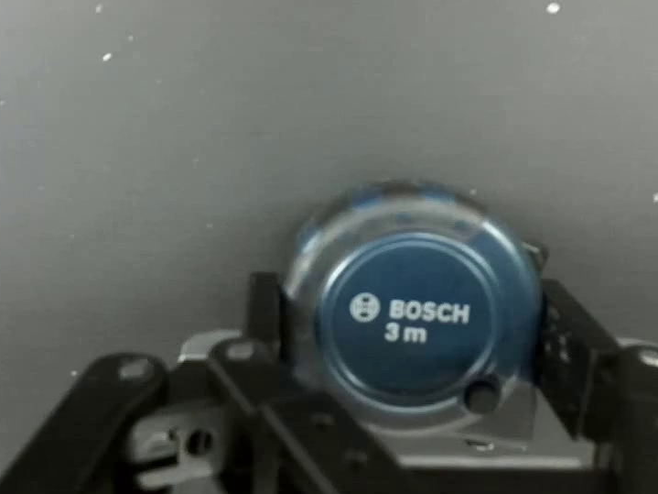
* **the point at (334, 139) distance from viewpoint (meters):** 0.190
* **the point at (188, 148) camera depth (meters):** 0.190
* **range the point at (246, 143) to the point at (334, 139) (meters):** 0.025
